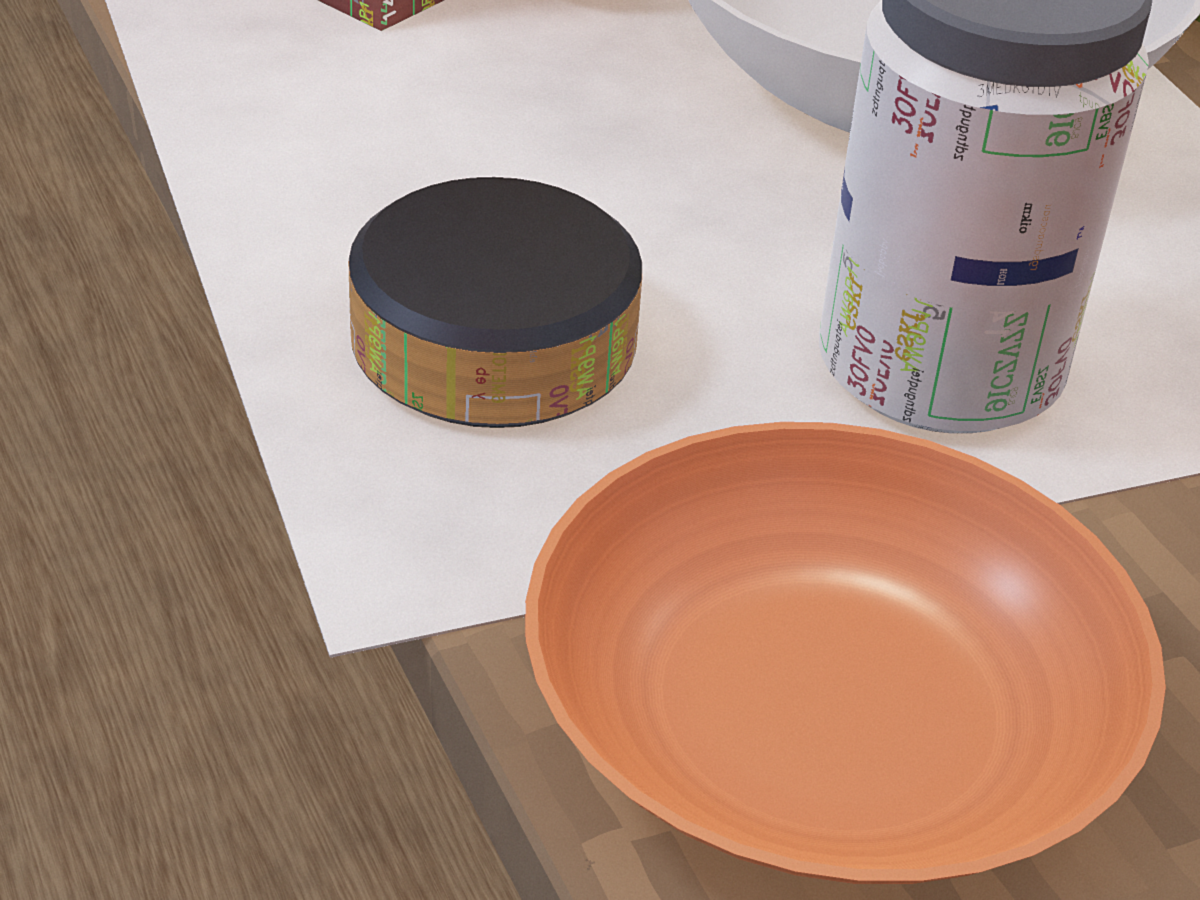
What's the camera depth reading for the bowl located at [844, 652]? Use cm. Roughly is fine. Digits only. -> 51
The bowl located at [844, 652] and the can located at [494, 301]: distance? Use cm. Roughly is fine. Digits only. -> 14
Depth of the can located at [494, 301] from the viewer? Use cm. Roughly is fine. Digits only. -> 56
Tell me the distance between the camera and the surface at [802, 163]. Use cm. Roughly is fine. Digits only. -> 69
What's the depth to the surface at [934, 38]? Use cm. Roughly is fine. Digits only. -> 51
Checking: how far is the surface at [366, 582] from my camera right now? Use cm. Roughly is fine. Digits only. -> 52
Taking depth into account, what's the distance between the surface at [934, 38] and the surface at [1152, 759]? Use cm. Roughly is fine. Digits only. -> 19
closest to cam between the surface at [1152, 759] and the surface at [837, 123]? -> surface at [1152, 759]
